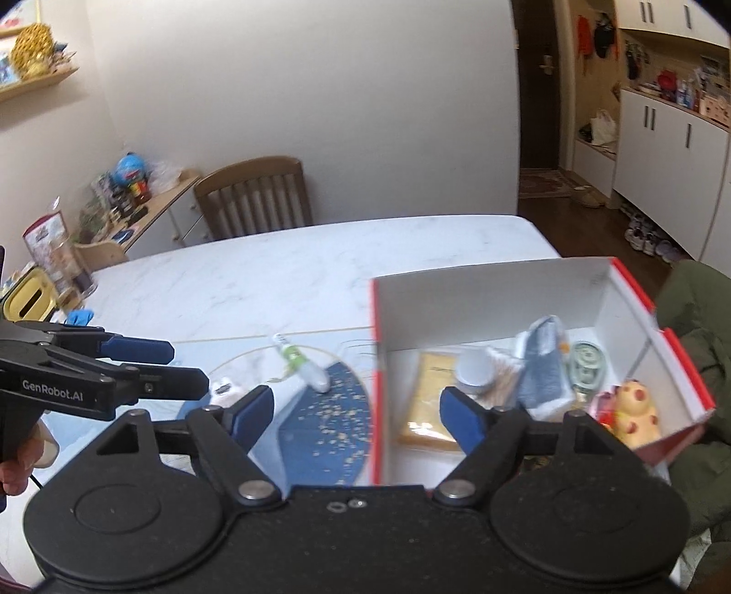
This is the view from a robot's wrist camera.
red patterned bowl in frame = No
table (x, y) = [283, 274]
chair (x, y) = [256, 197]
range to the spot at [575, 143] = 2.217 m
